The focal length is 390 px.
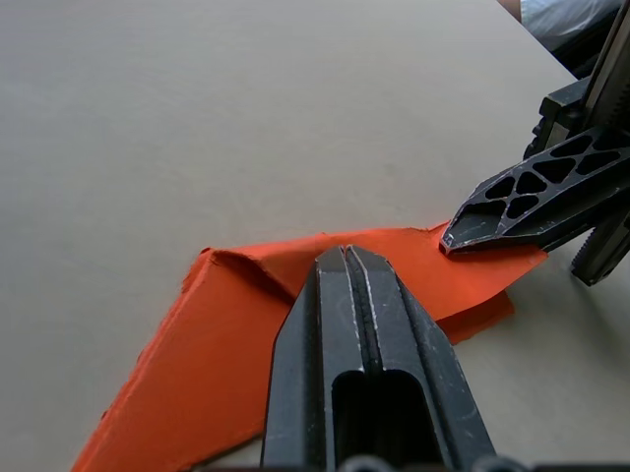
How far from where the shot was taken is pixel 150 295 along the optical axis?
9.1 cm

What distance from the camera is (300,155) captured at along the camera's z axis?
0.470 feet

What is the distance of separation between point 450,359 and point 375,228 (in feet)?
0.24

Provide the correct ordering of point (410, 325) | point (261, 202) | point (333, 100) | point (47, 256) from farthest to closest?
point (333, 100) > point (261, 202) > point (47, 256) > point (410, 325)

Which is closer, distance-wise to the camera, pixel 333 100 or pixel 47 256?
pixel 47 256

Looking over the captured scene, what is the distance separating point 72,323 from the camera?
8.2 centimetres

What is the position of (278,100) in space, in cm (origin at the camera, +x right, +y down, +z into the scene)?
(-1.5, -5.4, 15.9)

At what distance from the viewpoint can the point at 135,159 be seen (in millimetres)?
113

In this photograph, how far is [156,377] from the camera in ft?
0.25

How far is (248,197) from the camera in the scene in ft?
0.40

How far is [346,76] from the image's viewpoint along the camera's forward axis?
7.59 inches

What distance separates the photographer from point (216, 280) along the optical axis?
3.73 inches

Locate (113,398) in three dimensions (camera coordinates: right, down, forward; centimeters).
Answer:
(-4.0, 3.3, 7.6)

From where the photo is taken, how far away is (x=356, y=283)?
2.89 inches

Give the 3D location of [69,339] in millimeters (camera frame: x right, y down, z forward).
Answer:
(-51, 22, 80)

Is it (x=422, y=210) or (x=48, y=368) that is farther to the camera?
(x=422, y=210)

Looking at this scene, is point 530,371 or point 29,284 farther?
point 530,371

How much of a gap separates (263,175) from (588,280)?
0.457ft

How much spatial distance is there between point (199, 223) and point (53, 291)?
0.123 ft

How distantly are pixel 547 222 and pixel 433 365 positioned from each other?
8.5 centimetres

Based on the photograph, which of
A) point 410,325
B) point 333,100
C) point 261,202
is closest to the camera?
point 410,325

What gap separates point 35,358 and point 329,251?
6.3 centimetres

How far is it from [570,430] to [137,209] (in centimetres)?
14.0
